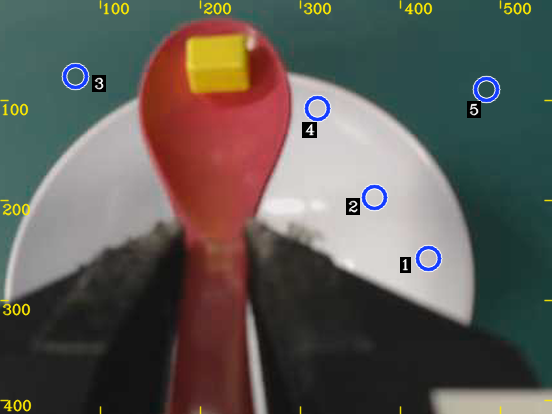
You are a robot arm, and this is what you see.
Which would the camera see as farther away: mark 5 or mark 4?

mark 5

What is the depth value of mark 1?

roughly 264 mm

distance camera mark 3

roughly 370 mm

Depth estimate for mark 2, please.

roughly 288 mm

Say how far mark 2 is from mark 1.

roughly 34 mm

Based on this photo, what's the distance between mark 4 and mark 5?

roughly 90 mm

